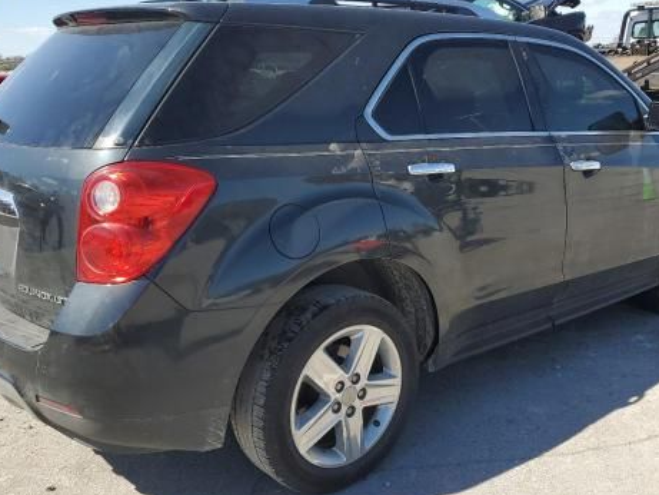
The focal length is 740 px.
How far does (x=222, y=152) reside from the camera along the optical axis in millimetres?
2485

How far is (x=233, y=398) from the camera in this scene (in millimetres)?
2609

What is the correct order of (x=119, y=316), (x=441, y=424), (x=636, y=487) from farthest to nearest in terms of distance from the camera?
(x=441, y=424) → (x=636, y=487) → (x=119, y=316)

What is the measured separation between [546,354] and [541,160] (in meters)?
1.26

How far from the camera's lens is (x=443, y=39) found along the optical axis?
3.25 metres

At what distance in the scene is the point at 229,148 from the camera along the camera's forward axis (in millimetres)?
2506

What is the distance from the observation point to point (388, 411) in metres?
3.01

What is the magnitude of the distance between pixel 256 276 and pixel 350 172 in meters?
0.58

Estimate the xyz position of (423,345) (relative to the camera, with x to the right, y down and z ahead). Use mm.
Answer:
(415, 431, 3228)

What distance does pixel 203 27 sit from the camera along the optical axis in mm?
2596

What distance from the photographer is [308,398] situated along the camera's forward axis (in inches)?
113

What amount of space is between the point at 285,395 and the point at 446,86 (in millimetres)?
1529

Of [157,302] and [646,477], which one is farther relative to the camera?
[646,477]

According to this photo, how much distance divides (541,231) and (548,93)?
723 mm

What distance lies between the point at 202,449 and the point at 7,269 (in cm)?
95

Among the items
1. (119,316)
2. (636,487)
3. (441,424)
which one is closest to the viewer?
(119,316)

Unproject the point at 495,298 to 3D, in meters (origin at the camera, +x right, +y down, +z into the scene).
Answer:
(0.76, 0.23, 3.35)

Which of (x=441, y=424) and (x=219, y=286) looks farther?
(x=441, y=424)

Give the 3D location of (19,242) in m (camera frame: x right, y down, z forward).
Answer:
(-1.07, -0.02, 2.62)

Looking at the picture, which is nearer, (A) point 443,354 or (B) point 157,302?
(B) point 157,302

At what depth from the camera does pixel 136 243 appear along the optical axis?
7.60 feet

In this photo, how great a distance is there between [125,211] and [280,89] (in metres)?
0.75

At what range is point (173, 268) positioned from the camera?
2.33 metres
